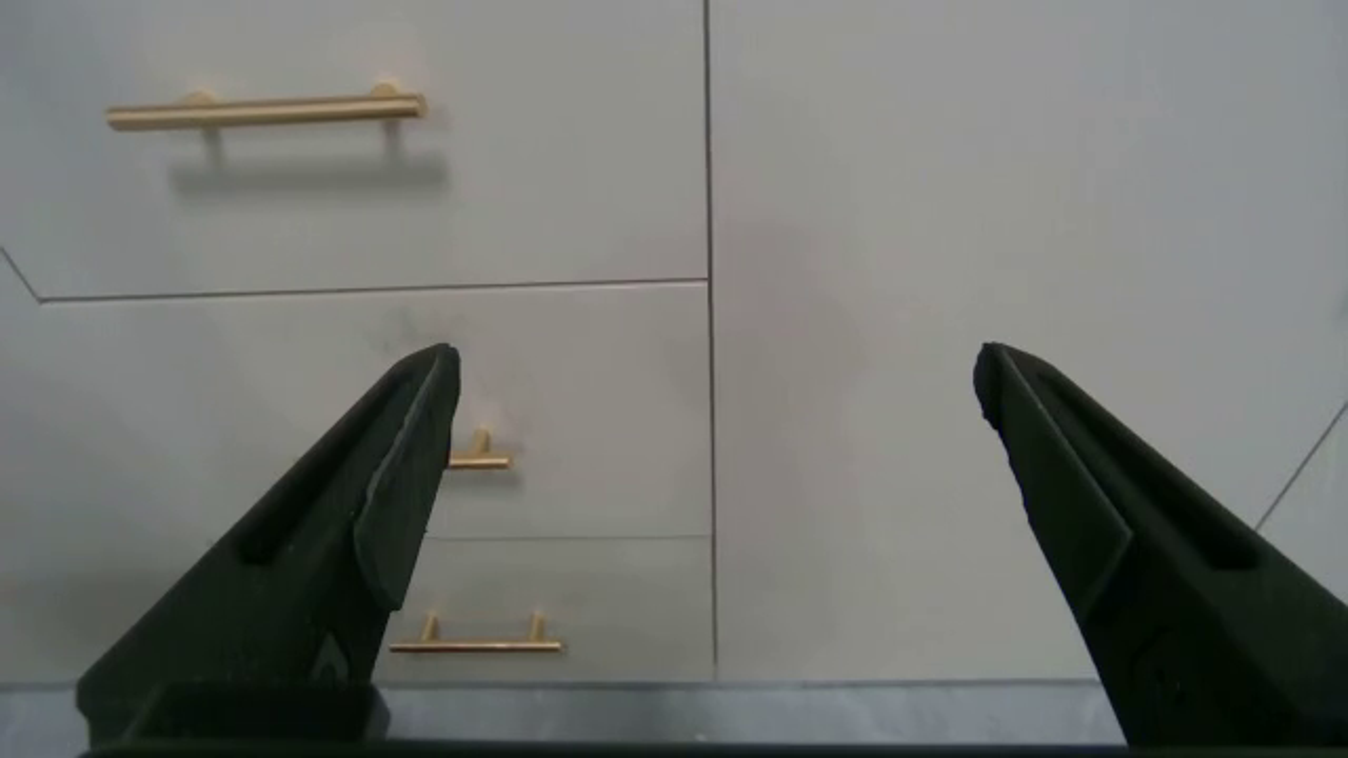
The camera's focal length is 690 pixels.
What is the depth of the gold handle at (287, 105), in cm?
33.3
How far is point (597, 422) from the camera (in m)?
0.474
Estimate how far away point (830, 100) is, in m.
0.328
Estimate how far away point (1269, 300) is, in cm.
40.2
